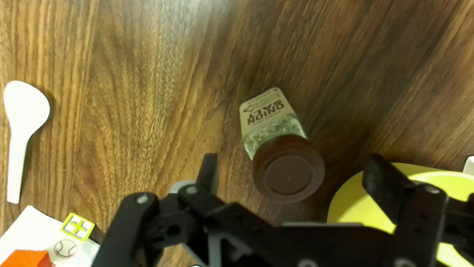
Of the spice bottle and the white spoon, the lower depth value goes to the spice bottle.
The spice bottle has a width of 0.04 m.
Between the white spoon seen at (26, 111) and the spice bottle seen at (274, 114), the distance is 0.22 m.
